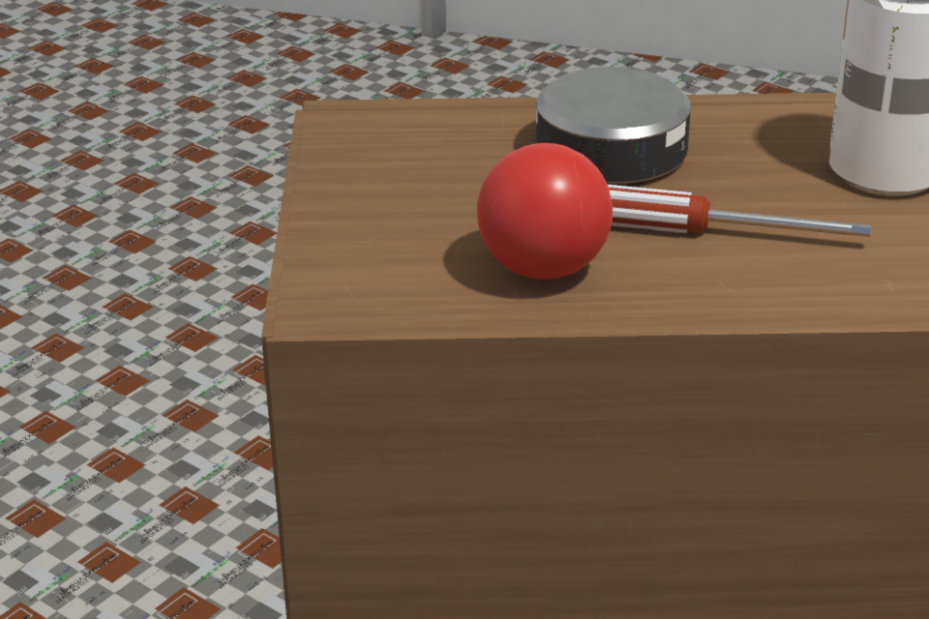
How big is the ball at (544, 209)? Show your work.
True span ≈ 6.5 cm
Edge pixels: (544, 143), (544, 279)
Apparent span = 279 − 143 = 136 px
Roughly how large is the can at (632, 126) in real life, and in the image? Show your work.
True span ≈ 8.3 cm
Edge pixels: (536, 126), (689, 126)
Apparent span = 689 − 536 = 153 px
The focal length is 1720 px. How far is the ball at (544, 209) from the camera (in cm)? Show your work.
Distance = focal length × true span / apparent span = 1720 × 6.5 / 136 = 82.2 cm
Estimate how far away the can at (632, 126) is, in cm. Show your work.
Distance = focal length × true span / apparent span = 1720 × 8.3 / 153 = 93.3 cm
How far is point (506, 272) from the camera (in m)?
0.862
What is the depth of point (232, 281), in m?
3.541
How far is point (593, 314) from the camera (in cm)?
82.9
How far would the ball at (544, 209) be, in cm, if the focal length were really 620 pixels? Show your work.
Distance = focal length × true span / apparent span = 620 × 6.5 / 136 = 29.6 cm
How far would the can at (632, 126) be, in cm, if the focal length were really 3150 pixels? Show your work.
Distance = focal length × true span / apparent span = 3150 × 8.3 / 153 = 170.9 cm
